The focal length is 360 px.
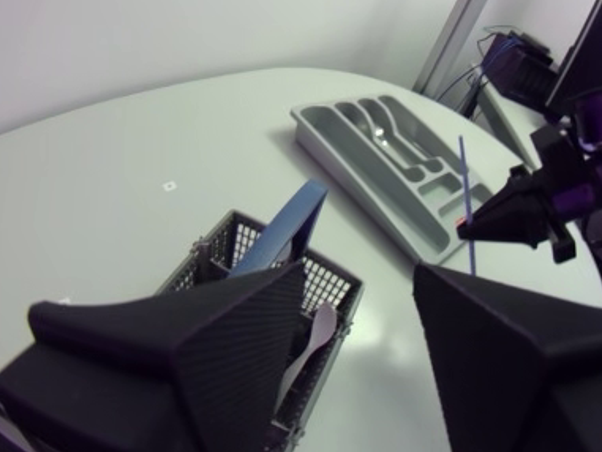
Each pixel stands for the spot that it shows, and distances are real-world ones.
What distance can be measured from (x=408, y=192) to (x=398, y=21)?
0.738 metres

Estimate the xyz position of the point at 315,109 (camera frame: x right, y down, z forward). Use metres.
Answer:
(0.023, -0.211, 0.630)

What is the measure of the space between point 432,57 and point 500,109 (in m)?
0.400

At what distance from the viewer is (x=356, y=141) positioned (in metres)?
0.618

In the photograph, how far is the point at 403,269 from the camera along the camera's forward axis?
0.510 meters

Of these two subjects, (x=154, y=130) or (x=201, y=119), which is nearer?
(x=154, y=130)

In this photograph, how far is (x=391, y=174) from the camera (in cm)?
58.1

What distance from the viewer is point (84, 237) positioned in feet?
1.348

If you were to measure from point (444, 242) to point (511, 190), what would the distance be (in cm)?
22.7

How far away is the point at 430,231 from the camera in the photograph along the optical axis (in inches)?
21.75

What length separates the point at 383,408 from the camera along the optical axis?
14.47 inches

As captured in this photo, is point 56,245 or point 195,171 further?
point 195,171

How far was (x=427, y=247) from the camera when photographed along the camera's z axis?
549 millimetres

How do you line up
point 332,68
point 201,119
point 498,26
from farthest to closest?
point 498,26, point 332,68, point 201,119

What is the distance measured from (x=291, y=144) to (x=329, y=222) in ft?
0.588

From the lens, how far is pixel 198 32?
0.629 metres

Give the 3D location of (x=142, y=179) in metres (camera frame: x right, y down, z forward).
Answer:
(-0.239, -0.063, 0.499)

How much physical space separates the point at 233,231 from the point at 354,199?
0.883 feet

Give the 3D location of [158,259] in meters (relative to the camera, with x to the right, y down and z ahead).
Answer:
(-0.180, 0.046, 0.427)

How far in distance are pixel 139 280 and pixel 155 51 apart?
45.3 centimetres

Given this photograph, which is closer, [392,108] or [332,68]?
[392,108]

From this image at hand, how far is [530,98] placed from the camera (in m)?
1.142

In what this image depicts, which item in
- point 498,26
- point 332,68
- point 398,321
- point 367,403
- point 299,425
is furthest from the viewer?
point 498,26
